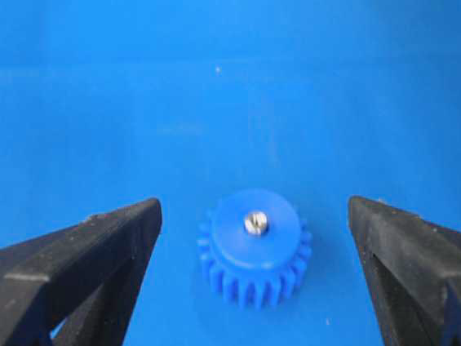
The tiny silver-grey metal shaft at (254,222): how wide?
13 millimeters
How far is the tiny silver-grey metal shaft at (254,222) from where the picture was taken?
282 millimeters
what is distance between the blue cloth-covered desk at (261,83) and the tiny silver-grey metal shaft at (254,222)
144 millimeters
